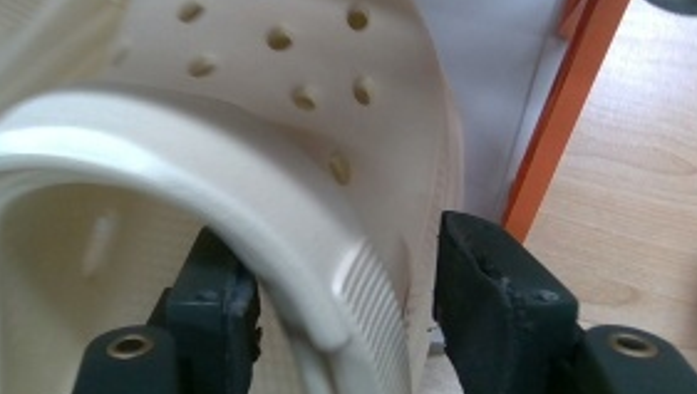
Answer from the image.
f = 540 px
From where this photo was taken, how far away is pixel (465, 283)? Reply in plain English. It's roughly 88 mm from the lens.
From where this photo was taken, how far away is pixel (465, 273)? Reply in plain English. It's roughly 88 mm from the lens.
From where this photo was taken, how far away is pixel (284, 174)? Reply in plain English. It's roughly 82 mm from the lens.
